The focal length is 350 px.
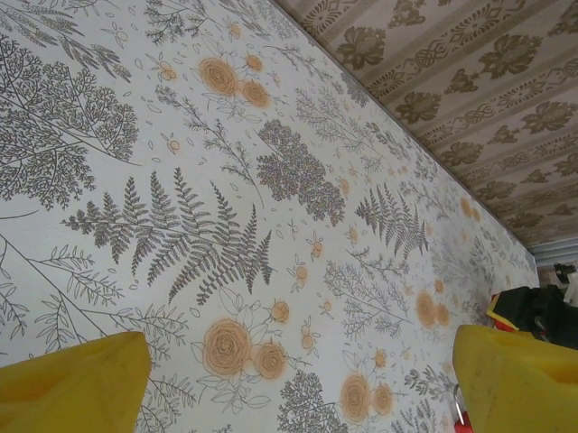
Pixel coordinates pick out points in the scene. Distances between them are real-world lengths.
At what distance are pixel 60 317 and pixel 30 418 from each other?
0.553 ft

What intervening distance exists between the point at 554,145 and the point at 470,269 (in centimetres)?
25.2

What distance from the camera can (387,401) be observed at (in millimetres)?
355

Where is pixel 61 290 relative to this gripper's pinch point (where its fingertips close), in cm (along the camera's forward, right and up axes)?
(10.8, -13.5, -0.8)

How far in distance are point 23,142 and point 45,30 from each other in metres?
0.09

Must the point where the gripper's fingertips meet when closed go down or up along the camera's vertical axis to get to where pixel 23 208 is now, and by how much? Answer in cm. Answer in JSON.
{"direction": "up", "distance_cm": 3.9}

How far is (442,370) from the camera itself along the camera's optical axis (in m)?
0.44

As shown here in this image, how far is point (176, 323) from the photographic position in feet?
0.79

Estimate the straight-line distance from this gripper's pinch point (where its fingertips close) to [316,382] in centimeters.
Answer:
23.7

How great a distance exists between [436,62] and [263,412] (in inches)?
19.19

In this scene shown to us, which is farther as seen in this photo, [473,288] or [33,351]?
[473,288]

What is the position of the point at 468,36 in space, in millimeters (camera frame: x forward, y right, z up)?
(454, 230, 235)

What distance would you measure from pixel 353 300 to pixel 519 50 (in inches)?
15.67

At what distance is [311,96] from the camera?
41.6 centimetres

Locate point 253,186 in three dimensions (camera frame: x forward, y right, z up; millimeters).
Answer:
(319, -35, 28)

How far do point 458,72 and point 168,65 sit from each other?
40.7 centimetres

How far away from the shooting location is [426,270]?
47.9 cm

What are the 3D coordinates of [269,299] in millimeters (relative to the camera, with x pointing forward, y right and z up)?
(296, -19, -69)

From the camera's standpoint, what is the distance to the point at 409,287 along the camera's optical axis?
1.440ft

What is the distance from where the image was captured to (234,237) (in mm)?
290

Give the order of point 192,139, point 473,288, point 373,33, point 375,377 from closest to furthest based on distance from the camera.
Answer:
1. point 192,139
2. point 375,377
3. point 373,33
4. point 473,288

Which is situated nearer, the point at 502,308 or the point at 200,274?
the point at 200,274

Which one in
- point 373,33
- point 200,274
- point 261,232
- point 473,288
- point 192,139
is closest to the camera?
point 200,274

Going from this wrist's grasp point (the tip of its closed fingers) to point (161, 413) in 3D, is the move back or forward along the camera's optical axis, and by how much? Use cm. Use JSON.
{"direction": "forward", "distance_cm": 12.4}

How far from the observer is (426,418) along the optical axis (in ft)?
1.28

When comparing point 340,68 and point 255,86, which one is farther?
point 340,68

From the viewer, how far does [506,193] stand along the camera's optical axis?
709 millimetres
